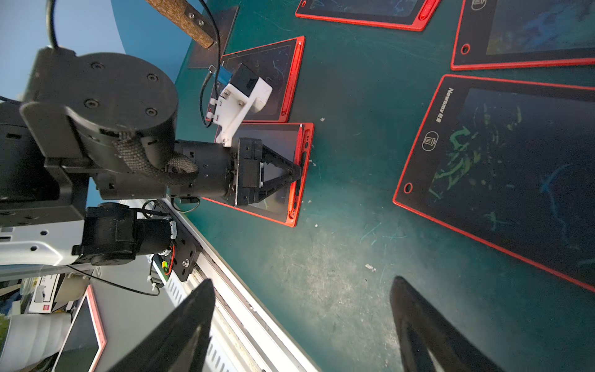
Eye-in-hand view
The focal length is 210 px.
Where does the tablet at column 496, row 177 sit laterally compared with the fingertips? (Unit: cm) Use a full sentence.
The left/right gap between the gripper fingers and the tablet at column 496, row 177 measures 18.3 centimetres right.
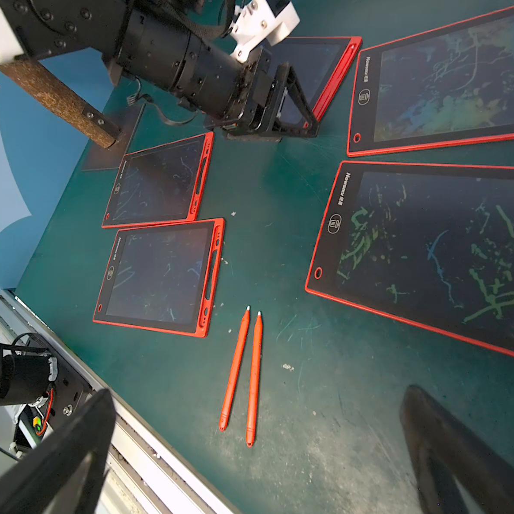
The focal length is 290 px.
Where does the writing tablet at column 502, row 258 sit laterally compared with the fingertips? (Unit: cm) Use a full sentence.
The left/right gap between the gripper fingers and the writing tablet at column 502, row 258 measures 20.0 centimetres right.
